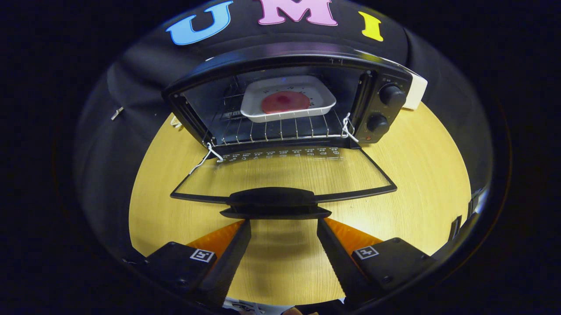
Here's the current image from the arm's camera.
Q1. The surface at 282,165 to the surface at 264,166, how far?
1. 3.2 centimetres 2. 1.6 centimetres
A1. 1

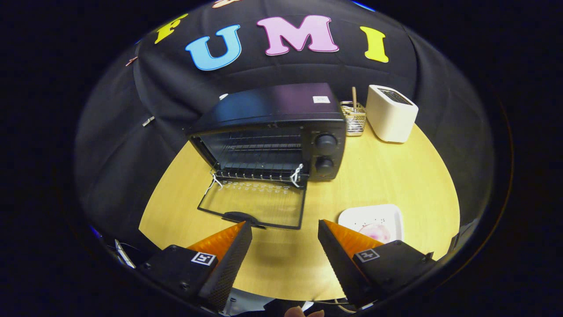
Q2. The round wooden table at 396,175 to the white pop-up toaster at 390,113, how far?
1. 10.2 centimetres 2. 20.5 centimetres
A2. 2

